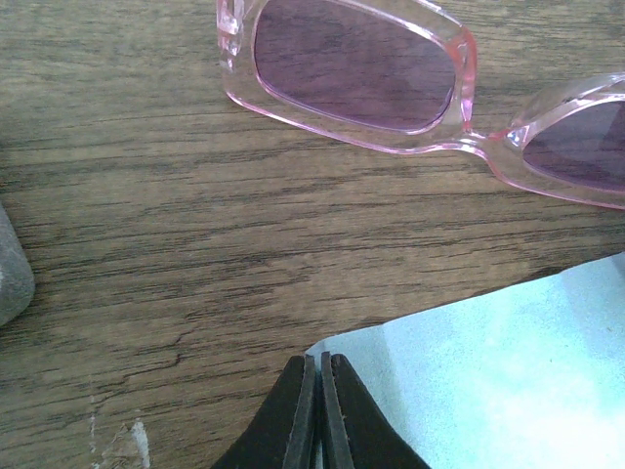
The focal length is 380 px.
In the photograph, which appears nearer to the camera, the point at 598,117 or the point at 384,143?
the point at 384,143

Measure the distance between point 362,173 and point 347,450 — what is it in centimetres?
7.9

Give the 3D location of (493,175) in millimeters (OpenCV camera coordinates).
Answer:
(56, -20, 121)

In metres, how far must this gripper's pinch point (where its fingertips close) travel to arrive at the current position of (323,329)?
0.013

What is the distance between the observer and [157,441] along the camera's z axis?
0.091 m

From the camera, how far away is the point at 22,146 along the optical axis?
4.01 inches

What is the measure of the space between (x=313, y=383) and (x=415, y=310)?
0.042m

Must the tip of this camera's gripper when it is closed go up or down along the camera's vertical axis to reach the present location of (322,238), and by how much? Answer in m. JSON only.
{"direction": "up", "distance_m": 0.034}

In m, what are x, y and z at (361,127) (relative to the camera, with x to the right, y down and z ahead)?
(0.013, -0.033, 0.113)

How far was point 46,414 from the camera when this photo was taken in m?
0.088

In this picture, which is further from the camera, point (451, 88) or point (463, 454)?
point (451, 88)

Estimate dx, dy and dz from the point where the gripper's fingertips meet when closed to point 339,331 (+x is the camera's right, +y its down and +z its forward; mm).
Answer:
(6, -10, 8)

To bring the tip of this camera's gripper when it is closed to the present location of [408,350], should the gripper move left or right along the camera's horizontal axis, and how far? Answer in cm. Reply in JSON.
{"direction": "right", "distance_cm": 2.5}

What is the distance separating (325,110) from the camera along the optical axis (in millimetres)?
117

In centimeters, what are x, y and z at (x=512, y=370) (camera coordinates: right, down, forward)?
(5.5, 3.8, 10.7)

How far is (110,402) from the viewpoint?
0.091 meters

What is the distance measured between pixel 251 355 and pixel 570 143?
0.124 meters

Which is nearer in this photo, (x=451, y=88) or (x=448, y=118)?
(x=448, y=118)

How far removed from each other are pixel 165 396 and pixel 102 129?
74 mm

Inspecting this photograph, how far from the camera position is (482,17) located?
0.444 feet

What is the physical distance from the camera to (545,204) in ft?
0.398

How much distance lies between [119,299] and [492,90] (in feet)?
0.432

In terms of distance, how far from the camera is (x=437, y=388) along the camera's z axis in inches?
4.08

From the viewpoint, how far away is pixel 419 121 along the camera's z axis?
0.121 m
